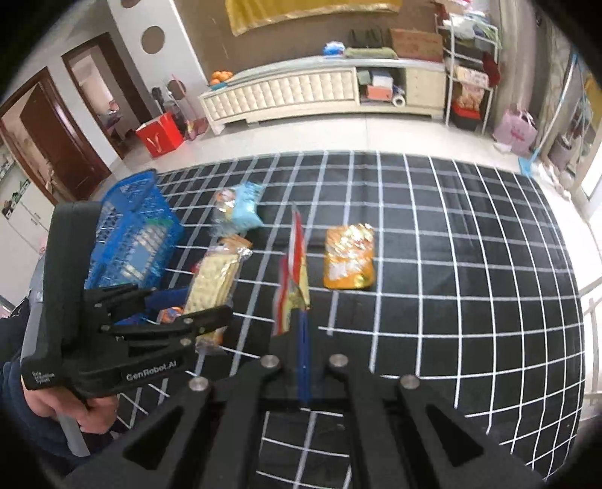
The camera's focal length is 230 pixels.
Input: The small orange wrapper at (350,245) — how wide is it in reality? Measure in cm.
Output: 6.3 cm
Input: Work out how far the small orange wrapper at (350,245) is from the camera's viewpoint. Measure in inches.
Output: 11.8 in
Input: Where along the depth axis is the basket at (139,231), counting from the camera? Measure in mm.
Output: 275 mm
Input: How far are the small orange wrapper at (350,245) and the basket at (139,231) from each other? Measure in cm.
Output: 30.3 cm
